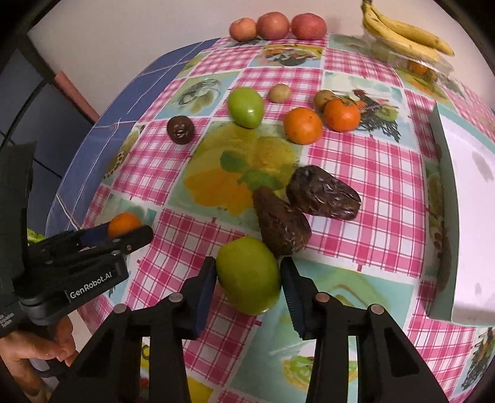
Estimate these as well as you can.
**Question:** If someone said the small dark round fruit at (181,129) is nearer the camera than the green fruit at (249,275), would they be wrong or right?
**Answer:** Wrong

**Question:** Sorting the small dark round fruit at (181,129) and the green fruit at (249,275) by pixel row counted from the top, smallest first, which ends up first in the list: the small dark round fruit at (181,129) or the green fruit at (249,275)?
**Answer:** The small dark round fruit

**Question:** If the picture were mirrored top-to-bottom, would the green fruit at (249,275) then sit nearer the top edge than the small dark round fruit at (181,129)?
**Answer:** Yes

